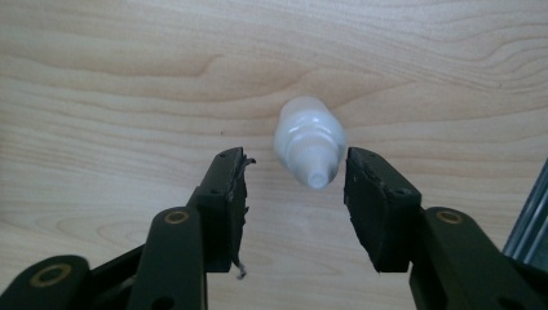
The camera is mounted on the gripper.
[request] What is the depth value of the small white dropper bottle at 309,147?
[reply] ~3.4 inches
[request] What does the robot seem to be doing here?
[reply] It seems to be lining up its open gripper to pick up a small white bottle.
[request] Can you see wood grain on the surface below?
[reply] Yes, the surface has visible wood grain.
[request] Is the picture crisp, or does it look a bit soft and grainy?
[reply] It looks a bit soft and grainy, with fairly muted lighting.
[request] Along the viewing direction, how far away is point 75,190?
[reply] ~7.4 inches
